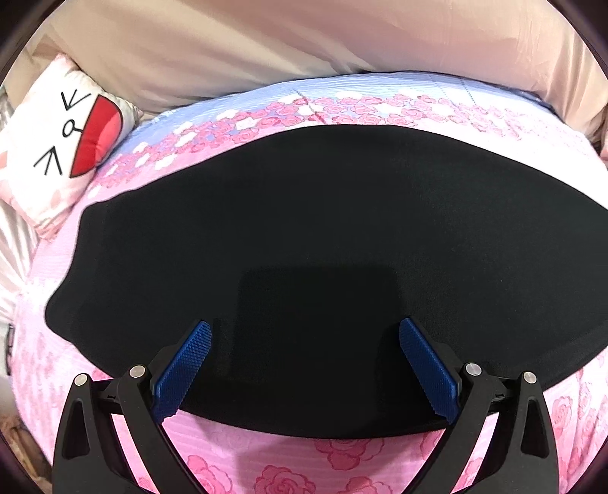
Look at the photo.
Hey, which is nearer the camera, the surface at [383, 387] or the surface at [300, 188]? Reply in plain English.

The closer one is the surface at [383, 387].

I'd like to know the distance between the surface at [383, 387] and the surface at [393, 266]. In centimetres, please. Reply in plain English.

Estimated: 6.5cm.

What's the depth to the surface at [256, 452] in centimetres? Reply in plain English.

9.0cm.

